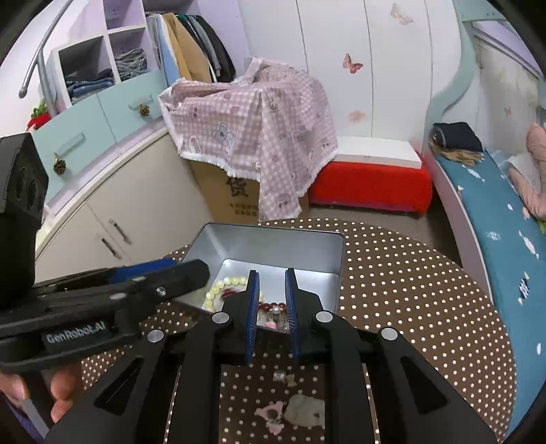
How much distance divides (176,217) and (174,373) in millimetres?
922

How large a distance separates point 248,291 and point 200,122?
789 mm

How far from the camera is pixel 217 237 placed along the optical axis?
23.0 centimetres

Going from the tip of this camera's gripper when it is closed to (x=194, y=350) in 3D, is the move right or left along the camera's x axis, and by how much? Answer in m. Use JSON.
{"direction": "left", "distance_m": 0.026}

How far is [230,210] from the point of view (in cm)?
104.7

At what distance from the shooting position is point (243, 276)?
0.24m

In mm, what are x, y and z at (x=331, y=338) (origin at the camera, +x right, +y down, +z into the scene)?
(22, 39, 65)

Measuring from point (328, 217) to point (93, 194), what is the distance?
1.22m

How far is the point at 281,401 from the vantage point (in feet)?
0.45

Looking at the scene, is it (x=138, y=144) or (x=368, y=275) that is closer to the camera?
(x=368, y=275)

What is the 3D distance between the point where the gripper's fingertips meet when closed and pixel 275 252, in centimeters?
9.3

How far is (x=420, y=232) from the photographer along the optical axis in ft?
3.45

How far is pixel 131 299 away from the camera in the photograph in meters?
0.07

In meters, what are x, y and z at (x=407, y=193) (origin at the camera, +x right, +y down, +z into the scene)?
(0.799, -0.201, 1.021)

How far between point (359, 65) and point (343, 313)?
135.4 centimetres

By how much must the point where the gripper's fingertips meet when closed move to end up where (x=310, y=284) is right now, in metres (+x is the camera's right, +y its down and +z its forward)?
(0.043, 0.024, 0.090)

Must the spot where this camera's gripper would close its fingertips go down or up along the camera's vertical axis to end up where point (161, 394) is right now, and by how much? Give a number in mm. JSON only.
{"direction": "down", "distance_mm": 18}

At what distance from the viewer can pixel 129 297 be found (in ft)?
0.22

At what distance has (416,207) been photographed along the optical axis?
1.05 metres

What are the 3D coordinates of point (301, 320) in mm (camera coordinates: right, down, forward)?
(13, 37, 78)

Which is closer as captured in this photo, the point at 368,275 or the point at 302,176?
the point at 368,275

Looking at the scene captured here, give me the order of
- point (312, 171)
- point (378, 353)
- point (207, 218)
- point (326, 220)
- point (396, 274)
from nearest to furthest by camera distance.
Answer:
1. point (378, 353)
2. point (396, 274)
3. point (326, 220)
4. point (312, 171)
5. point (207, 218)

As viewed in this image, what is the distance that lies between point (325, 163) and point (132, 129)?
0.96 meters

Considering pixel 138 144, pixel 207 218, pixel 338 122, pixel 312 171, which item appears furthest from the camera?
pixel 338 122

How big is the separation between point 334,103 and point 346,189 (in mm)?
572

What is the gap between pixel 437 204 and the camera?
112.8 centimetres

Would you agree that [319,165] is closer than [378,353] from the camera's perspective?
No
